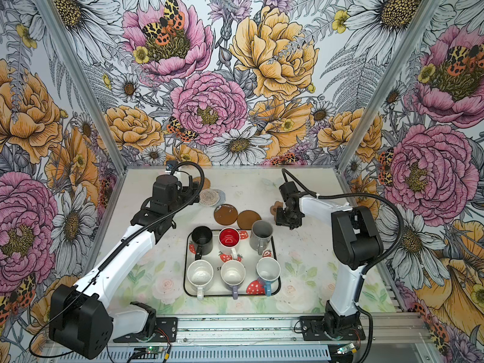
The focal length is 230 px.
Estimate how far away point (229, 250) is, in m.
0.86
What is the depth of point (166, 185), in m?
0.58
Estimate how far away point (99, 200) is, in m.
1.07
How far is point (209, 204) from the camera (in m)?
1.08
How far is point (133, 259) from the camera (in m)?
0.50
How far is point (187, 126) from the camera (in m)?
1.10
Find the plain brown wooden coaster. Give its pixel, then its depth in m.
(246, 219), 1.032 m
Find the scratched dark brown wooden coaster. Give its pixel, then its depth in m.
(226, 214), 1.041 m
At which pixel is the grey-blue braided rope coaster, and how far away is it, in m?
(222, 194), 1.122 m
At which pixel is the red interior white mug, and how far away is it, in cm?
(229, 238), 95.2 cm
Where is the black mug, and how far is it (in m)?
(202, 237), 0.949 m
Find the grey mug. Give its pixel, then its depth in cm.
(261, 231), 88.7 cm
